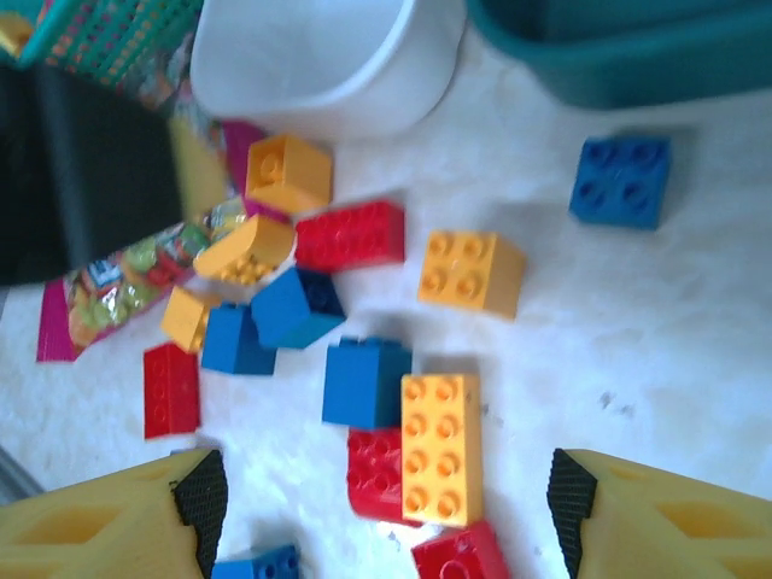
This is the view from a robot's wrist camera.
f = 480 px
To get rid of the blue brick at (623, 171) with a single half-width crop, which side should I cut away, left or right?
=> Right.
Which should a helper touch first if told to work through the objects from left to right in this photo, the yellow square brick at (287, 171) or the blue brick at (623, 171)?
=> The yellow square brick.
